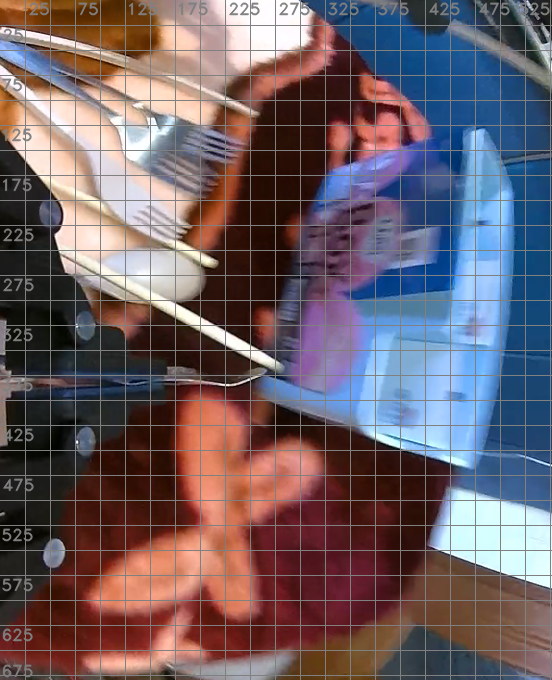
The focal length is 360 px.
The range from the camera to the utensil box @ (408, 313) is 6 inches.
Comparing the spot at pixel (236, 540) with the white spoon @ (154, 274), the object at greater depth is the spot at pixel (236, 540).
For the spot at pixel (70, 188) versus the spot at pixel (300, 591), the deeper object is the spot at pixel (300, 591).
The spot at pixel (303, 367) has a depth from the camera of 8 inches.
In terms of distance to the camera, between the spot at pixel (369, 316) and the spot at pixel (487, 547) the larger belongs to the spot at pixel (487, 547).
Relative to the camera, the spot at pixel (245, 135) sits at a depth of 8 inches.
